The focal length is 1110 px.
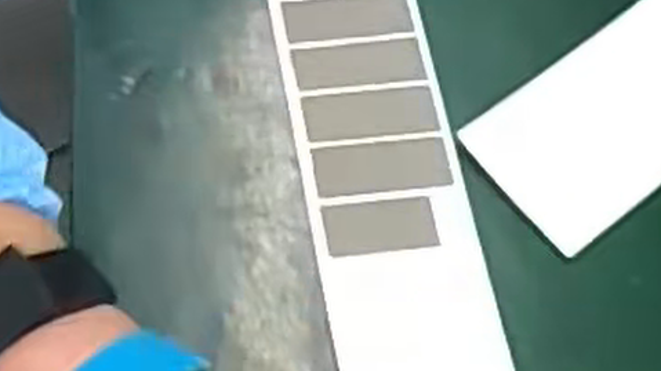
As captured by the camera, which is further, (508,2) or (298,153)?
(508,2)

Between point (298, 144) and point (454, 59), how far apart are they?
0.071 meters

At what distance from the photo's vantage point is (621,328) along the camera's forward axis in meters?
0.396

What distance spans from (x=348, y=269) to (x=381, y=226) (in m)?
0.021

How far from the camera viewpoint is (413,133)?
411 millimetres

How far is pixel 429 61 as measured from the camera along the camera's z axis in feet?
1.399

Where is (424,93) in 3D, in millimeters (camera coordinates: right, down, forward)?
(35, -35, 418)

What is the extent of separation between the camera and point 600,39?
0.439 metres

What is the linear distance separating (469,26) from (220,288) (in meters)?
0.145

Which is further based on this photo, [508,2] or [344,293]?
[508,2]

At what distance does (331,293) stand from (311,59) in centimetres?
9.2

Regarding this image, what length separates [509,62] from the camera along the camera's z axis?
1.400 ft

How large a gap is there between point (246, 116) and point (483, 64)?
0.305ft

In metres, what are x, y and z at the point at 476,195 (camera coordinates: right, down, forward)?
(0.051, 0.003, 0.403)

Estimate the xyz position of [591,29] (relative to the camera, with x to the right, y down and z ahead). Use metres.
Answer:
(0.100, -0.061, 0.440)

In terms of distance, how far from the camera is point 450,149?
407 mm

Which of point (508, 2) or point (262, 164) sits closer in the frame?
point (262, 164)

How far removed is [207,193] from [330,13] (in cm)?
9.3

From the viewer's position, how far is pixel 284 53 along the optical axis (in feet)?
1.376

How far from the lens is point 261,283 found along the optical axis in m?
0.378

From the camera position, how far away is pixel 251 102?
1.329 feet
